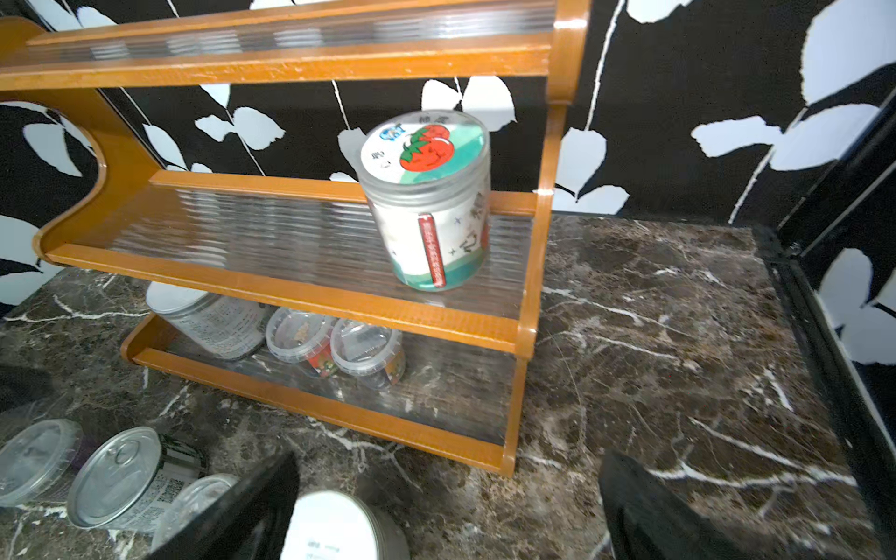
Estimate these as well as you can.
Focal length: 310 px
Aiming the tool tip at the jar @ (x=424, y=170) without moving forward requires 1 centimeter to the left and 6 centimeters up.
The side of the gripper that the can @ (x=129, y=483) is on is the left.
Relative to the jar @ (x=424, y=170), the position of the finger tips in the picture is lower.
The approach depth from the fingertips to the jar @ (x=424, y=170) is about 12 centimeters.
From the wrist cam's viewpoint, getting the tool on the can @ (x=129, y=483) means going down.
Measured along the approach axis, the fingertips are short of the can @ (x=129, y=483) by 11 centimeters.
